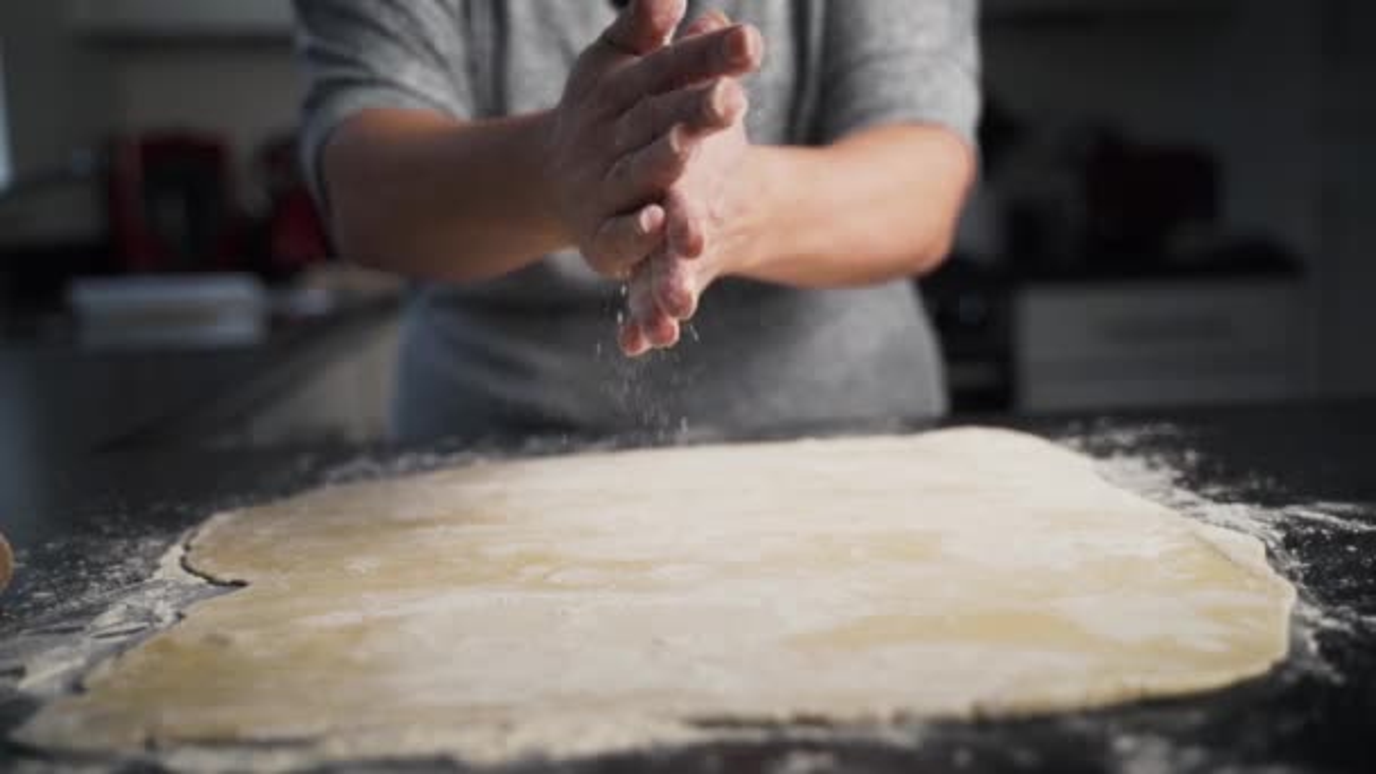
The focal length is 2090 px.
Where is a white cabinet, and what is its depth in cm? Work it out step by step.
Position in the image: (1162, 345)
Edges: (1015, 349), (1311, 338)
Size in the image = √((1311 − 1015)² + (349 − 338)²) = 296 px
True size ≈ 58.0 cm
Distance from the camera = focal length × true size ÷ size in the image = 2090 × 58.0 ÷ 296 = 409.5 cm
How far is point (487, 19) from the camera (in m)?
2.120
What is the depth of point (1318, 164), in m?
4.144
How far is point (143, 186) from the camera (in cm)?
457.0
